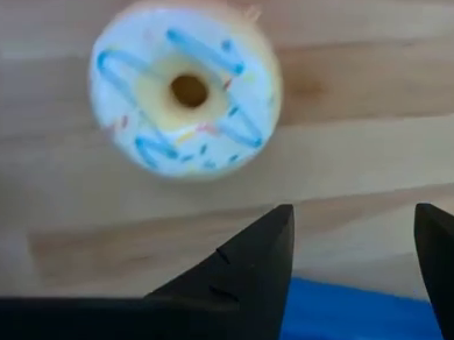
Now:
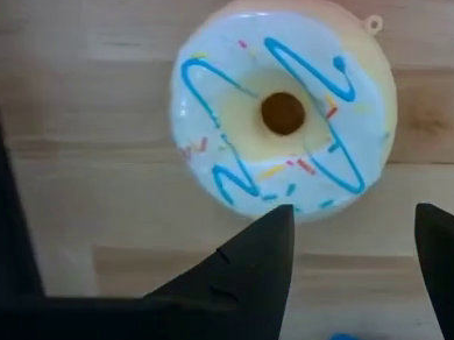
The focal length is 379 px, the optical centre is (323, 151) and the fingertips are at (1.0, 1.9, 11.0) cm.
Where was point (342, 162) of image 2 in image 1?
[241, 123]
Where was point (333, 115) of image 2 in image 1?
[228, 87]
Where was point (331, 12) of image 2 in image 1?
[218, 4]
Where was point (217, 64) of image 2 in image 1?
[128, 54]
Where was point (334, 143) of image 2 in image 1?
[232, 109]
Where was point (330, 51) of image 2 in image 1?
[220, 37]
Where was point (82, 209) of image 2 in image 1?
[12, 198]
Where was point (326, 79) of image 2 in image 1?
[219, 59]
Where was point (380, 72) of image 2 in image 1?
[261, 50]
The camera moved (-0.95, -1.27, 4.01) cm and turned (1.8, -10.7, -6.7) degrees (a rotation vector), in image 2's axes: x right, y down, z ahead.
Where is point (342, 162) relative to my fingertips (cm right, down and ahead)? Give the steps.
Same point in image 1: (241, 123)
Lens distortion: small
Without the rotation = (241, 123) rotated by (-1.8, 10.7, 6.7) degrees = (316, 130)
Parallax in y = 130 - 162 = -32 px
Pixels from centre = 130 - 151 = -21 px
Depth = (focal length * move down - pixels from centre * move ahead) / parallax = (379 * (-1.27) - (-21) * 4.01) / (-32) = (-481.33 - (-84.21)) / (-32) = -397.12 / (-32) = 12.4 cm
Right of the camera = (x - centre x) * depth / focal length = (342 - 323) * 12.4 / 379 = 0.6 cm
Down from the camera = (y - centre y) * depth / focal length = (162 - 151) * 12.4 / 379 = 0.4 cm
From the fingertips = (right, down, depth) - fingertips = (0.6, 0.4, 12.4) - (1.0, 1.9, 11.0) = (-0.4, -1.5, 1.4) cm
Would closing now pinch that exact spot? no
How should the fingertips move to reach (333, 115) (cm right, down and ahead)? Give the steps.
Same point in image 1: (228, 87)
Lens distortion: small
Without the rotation = (228, 87) rotated by (-1.8, 10.7, 6.7) degrees = (308, 94)
Parallax in x = 308 - 333 = -25 px
Pixels from centre = 308 - 323 = -15 px
Depth = (focal length * move right - pixels from centre * move ahead) / parallax = (379 * (-0.95) - (-15) * 4.01) / (-25) = (-360.05 - (-60.15)) / (-25) = -299.9 / (-25) = 12.0 cm
Right of the camera = (x - centre x) * depth / focal length = (333 - 323) * 12.0 / 379 = 0.3 cm
Down from the camera = (y - centre y) * depth / focal length = (115 - 151) * 12.0 / 379 = -1.1 cm
From the fingertips = (right, down, depth) - fingertips = (0.3, -1.1, 12.0) - (1.0, 1.9, 11.0) = (-0.7, -3.0, 1.0) cm
Would closing now pinch that exact spot? no
